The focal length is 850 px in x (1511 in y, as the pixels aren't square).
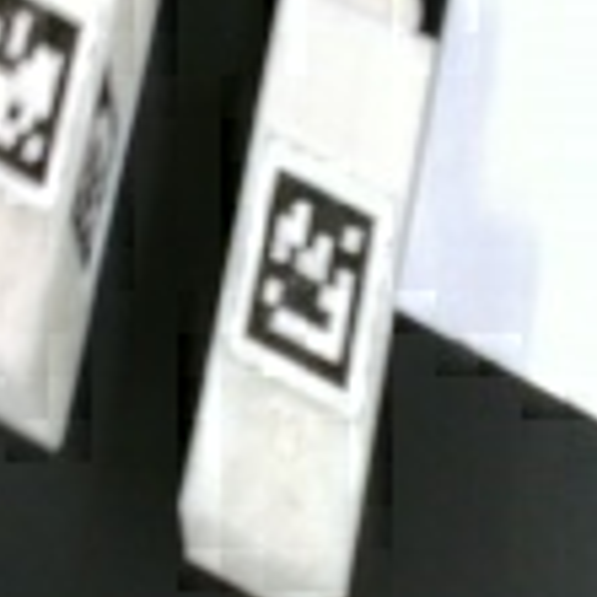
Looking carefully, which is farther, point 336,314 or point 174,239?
point 174,239

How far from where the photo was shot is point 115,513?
178mm

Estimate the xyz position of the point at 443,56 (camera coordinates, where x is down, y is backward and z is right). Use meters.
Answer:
(-0.031, -0.202, 0.033)

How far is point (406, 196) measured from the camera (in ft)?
0.538

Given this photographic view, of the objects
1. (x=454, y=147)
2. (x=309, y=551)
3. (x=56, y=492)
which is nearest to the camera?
(x=309, y=551)

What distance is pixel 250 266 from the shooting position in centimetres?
15.9

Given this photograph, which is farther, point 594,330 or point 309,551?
point 594,330

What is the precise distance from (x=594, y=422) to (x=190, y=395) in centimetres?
8.7

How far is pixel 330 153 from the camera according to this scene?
163mm

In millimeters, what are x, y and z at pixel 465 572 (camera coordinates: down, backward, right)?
(33, -181, 35)

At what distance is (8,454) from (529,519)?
0.112m

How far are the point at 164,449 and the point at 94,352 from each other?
0.065ft

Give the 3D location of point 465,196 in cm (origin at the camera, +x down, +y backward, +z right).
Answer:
(-1.3, -19.6, 3.7)

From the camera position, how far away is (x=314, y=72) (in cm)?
16.6

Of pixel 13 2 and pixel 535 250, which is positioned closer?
pixel 13 2

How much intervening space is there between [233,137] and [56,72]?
0.150 feet

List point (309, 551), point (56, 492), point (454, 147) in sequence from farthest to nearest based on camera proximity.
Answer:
point (454, 147) → point (56, 492) → point (309, 551)

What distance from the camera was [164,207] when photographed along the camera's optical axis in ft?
0.627

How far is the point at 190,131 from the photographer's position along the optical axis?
19.5 centimetres

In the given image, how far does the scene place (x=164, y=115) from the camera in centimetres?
19.5

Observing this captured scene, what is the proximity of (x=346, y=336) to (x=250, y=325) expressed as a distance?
1.8cm

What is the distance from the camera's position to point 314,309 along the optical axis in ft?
0.518
